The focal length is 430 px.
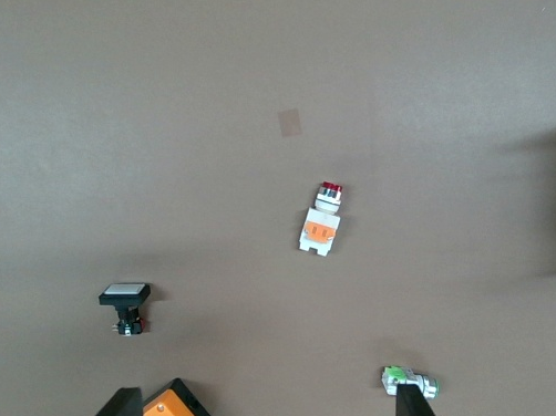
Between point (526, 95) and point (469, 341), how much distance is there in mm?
299

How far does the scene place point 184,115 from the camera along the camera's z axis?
508 mm

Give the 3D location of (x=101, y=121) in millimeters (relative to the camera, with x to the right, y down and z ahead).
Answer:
(-205, -100, 514)

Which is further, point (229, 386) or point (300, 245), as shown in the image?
point (229, 386)

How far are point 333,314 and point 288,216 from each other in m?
0.133

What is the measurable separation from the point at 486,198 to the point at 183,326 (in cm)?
39.7

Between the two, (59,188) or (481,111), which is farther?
(59,188)

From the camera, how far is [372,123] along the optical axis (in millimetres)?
497

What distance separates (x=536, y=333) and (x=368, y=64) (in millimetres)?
384

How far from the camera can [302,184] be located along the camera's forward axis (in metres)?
0.506

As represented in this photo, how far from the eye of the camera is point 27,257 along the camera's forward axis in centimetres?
53.2

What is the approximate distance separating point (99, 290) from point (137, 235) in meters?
0.086

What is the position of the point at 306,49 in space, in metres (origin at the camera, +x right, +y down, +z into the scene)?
(0.032, -0.179, 0.495)

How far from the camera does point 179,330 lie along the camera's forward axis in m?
0.528

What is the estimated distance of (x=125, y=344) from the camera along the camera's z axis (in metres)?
0.533

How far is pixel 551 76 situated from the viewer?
0.481 metres

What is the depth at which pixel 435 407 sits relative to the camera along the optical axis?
517 millimetres

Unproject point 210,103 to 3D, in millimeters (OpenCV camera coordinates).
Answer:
(-77, -120, 506)

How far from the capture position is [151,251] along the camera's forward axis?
0.523 metres

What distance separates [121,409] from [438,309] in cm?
45.2
